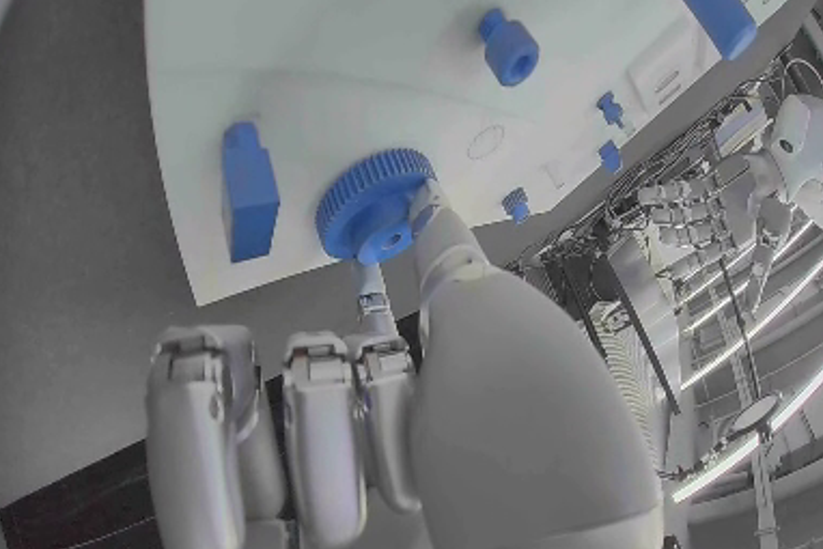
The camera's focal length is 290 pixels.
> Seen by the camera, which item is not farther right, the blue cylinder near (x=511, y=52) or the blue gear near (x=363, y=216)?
The blue gear.
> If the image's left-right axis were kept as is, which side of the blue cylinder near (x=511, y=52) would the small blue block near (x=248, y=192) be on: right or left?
Left.
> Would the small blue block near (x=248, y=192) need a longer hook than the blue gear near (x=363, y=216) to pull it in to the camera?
No.
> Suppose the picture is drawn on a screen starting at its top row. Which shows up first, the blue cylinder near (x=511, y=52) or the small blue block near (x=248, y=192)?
The blue cylinder.
